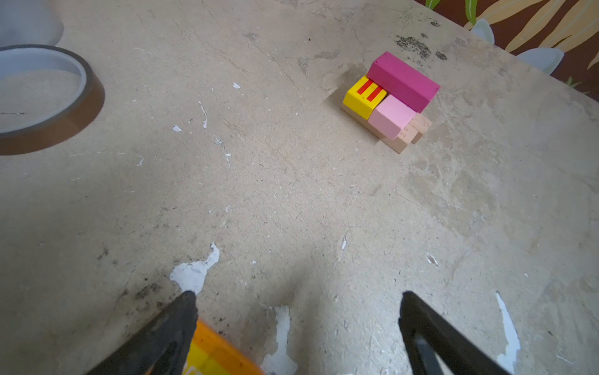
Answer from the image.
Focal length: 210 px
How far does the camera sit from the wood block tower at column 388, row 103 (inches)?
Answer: 7.5 in.
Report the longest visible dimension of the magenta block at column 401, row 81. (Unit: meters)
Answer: 0.059 m.
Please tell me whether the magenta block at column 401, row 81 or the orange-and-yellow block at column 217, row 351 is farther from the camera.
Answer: The magenta block.
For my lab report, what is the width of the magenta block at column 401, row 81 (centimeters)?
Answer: 3.1 cm.
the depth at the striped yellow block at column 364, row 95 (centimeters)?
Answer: 19.1 cm.
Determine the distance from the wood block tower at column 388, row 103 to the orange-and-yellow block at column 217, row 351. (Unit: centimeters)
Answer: 20.9 cm.
